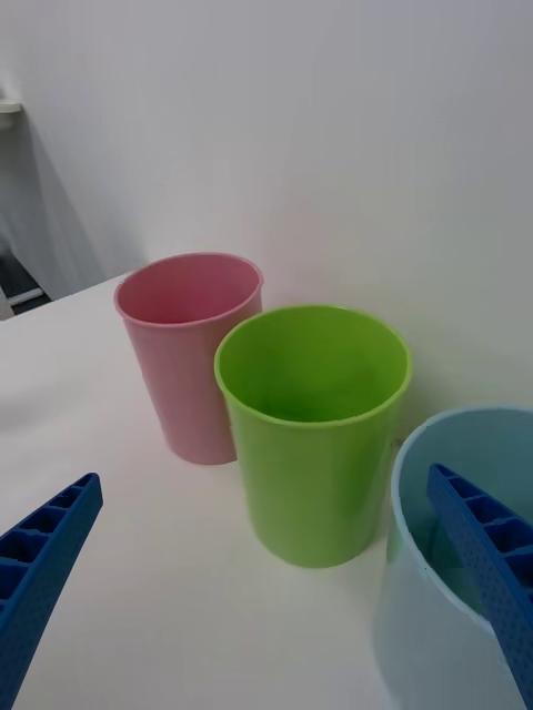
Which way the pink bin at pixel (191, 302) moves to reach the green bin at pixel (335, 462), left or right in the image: right.
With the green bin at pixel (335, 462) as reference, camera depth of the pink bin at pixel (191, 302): farther.
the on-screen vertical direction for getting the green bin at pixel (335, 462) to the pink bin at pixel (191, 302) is up
